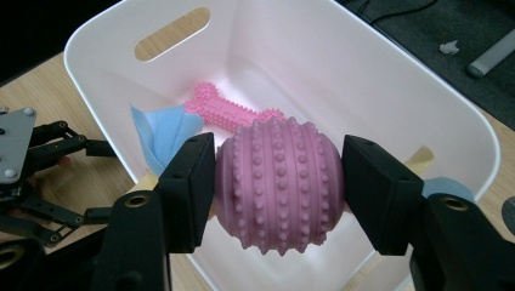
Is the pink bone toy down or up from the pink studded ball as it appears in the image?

Up.

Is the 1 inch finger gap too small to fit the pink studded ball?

Yes.

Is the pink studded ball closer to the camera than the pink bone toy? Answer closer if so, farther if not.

Closer.

